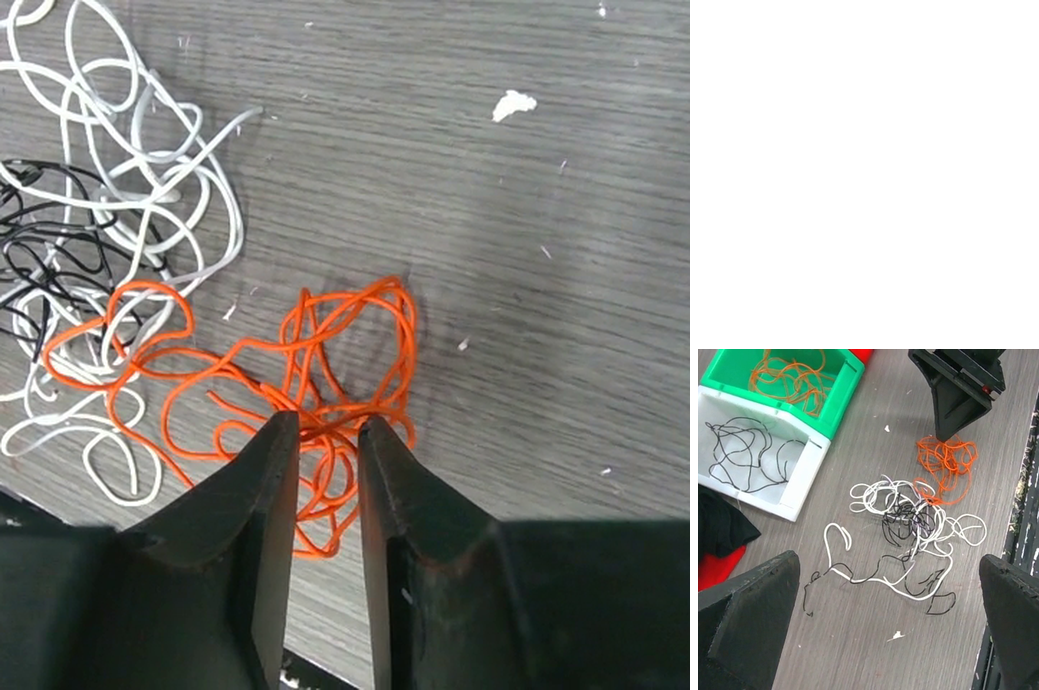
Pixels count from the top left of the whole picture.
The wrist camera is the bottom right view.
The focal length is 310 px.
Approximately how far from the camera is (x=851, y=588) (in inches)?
15.85

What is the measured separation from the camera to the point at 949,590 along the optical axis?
376 mm

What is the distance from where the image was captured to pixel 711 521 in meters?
0.44

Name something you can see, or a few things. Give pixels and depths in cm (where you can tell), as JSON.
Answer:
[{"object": "green bin", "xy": [840, 406], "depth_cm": 42.4}, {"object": "white bin", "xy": [798, 492], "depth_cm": 40.7}, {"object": "white cord", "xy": [873, 497]}, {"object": "black cord", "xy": [905, 519]}]

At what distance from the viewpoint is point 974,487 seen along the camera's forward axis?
0.40m

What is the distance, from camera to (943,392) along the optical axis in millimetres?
307

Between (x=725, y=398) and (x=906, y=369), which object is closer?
(x=725, y=398)

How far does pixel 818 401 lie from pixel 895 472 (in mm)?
162

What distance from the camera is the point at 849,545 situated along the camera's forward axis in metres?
0.41

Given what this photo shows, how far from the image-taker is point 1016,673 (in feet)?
0.33

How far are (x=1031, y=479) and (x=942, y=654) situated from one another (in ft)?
0.81

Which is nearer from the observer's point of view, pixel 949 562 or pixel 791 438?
pixel 949 562

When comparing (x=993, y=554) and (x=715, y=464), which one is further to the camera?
(x=715, y=464)

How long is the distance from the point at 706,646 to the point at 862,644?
33.2cm

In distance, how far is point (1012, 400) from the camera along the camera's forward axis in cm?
41.0

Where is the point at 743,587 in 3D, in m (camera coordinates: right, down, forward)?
(-0.039, 0.022, 0.100)

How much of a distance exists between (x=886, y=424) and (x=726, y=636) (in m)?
0.40

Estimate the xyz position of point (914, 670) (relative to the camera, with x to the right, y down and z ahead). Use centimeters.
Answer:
(5.6, 18.3, 36.5)
